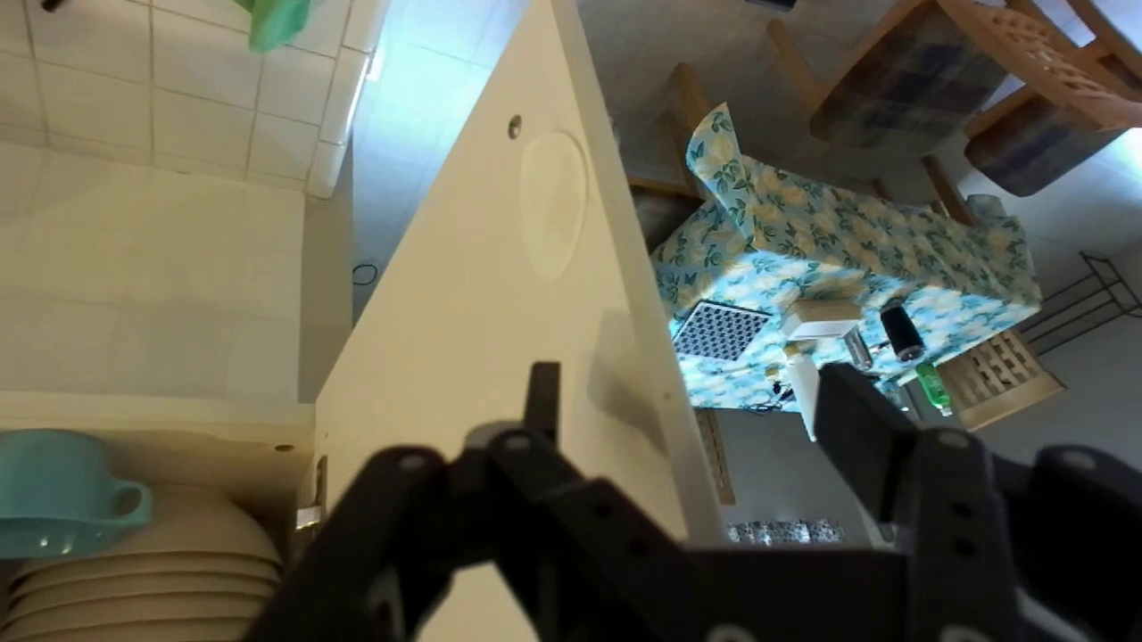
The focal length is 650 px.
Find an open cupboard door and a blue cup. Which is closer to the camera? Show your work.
Open cupboard door: at (473, 304), depth ~ 26.2 cm
Blue cup: at (53, 485), depth ~ 41.3 cm
Compare the depths: 26.2 < 41.3
Answer: open cupboard door
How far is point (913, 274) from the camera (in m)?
1.931
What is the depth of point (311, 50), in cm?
78.3
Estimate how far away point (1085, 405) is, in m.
3.655
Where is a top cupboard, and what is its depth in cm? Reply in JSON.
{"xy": [161, 414], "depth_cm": 45.6}
